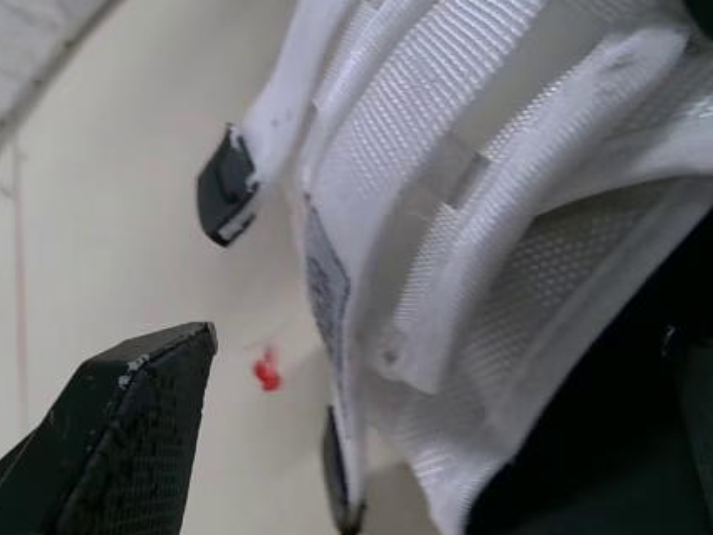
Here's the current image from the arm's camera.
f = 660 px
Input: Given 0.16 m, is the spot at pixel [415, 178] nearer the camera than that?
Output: yes
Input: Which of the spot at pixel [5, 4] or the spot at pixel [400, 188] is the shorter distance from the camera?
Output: spot at pixel [400, 188]
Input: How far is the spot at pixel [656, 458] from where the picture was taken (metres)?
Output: 0.096
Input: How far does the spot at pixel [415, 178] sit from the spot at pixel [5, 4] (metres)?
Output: 0.327
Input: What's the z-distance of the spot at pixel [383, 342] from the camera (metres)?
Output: 0.095
